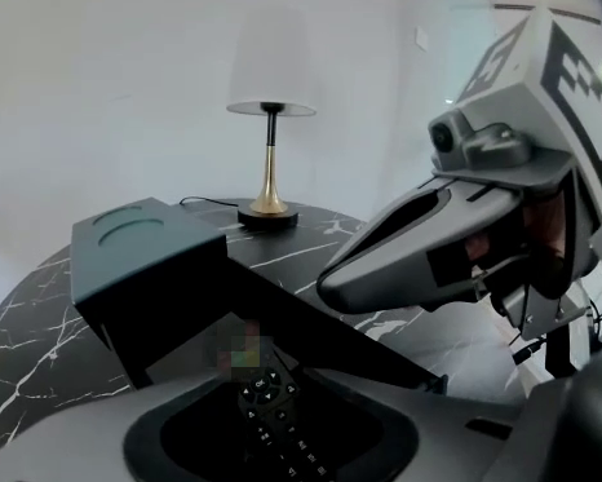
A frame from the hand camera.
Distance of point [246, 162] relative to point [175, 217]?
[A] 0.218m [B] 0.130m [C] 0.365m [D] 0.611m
[C]
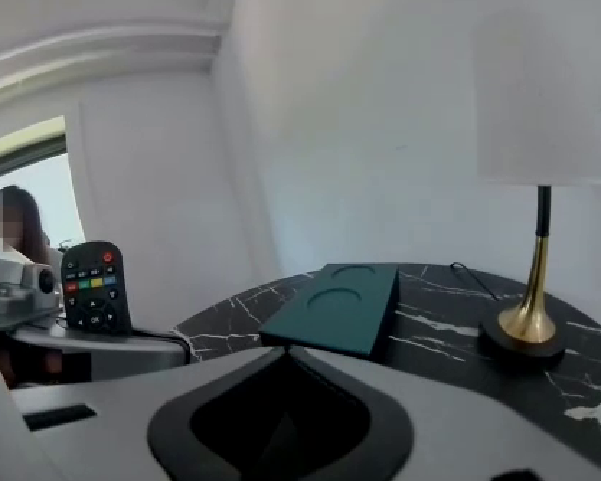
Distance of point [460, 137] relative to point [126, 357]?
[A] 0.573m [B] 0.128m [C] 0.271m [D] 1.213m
[A]
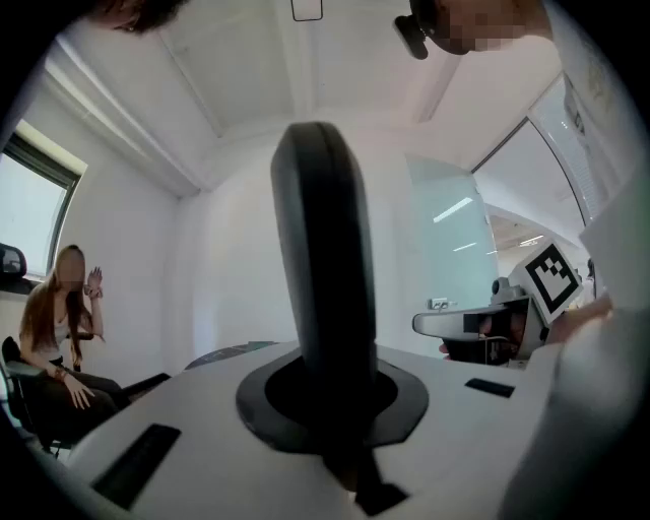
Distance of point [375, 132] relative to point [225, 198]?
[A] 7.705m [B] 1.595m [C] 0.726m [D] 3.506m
[B]
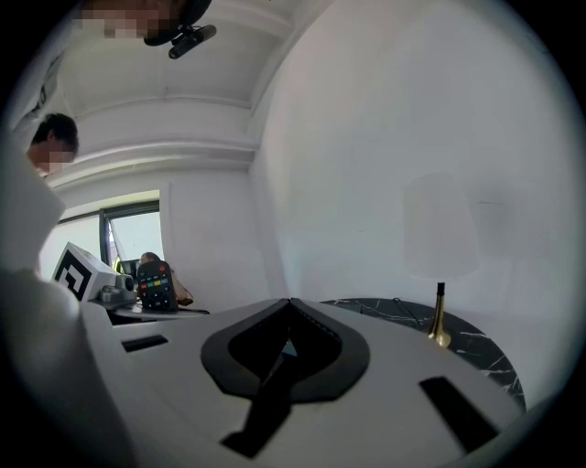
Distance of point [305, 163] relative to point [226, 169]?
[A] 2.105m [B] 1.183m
[B]
